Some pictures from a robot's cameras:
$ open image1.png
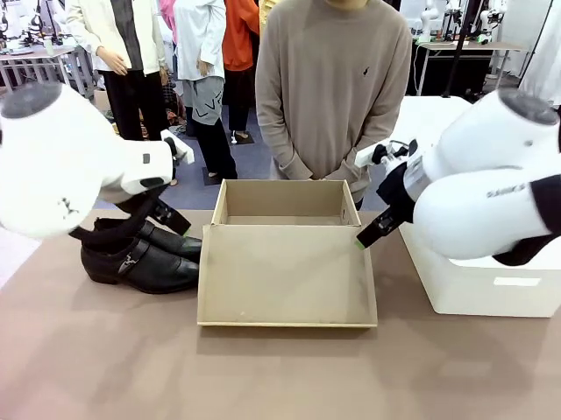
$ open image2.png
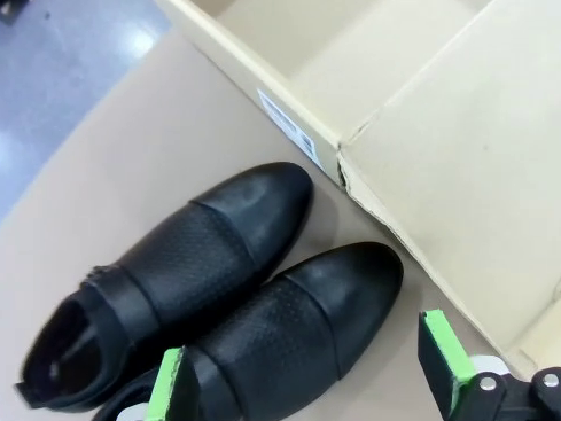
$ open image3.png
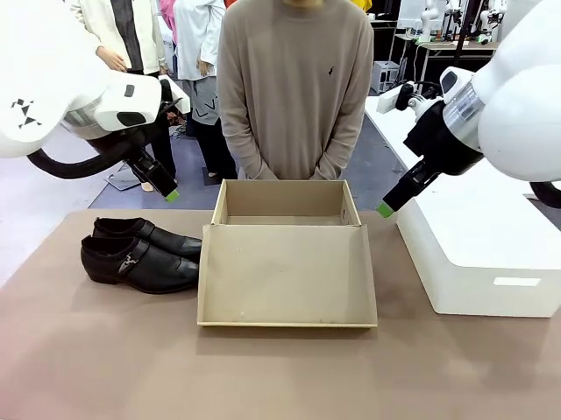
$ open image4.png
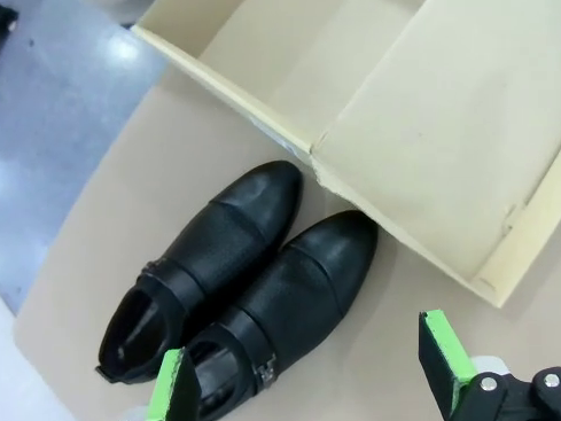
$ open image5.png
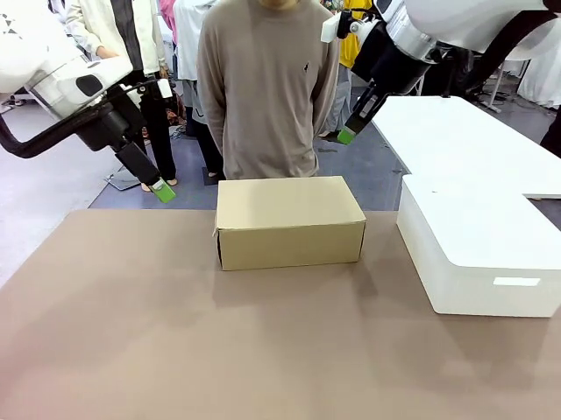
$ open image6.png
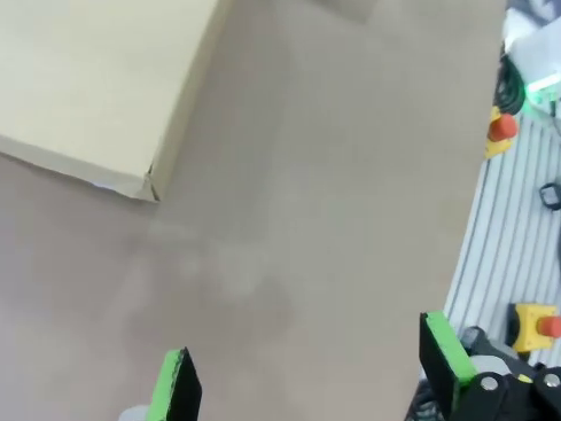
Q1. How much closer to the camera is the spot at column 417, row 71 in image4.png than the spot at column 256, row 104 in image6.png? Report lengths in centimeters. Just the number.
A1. 14.6

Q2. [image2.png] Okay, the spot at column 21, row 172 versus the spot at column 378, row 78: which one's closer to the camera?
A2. spot at column 378, row 78

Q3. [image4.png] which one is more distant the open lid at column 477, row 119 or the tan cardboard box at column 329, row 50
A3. tan cardboard box

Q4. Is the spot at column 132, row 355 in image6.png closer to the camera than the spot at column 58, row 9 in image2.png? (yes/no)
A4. Yes

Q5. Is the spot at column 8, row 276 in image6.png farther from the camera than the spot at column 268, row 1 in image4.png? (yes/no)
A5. No

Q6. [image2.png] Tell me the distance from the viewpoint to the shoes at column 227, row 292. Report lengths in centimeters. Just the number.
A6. 27.7

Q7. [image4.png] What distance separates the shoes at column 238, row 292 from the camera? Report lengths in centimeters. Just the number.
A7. 37.8

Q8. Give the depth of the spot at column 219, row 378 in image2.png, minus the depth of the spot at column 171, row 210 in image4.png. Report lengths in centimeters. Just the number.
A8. -22.0

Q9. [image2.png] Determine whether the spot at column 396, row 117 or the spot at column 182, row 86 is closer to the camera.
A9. spot at column 396, row 117

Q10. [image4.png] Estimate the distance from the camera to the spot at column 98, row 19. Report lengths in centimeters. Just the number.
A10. 165.7

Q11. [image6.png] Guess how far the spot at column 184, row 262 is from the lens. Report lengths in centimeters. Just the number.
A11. 40.4

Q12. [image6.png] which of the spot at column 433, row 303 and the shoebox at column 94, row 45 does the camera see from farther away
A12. spot at column 433, row 303

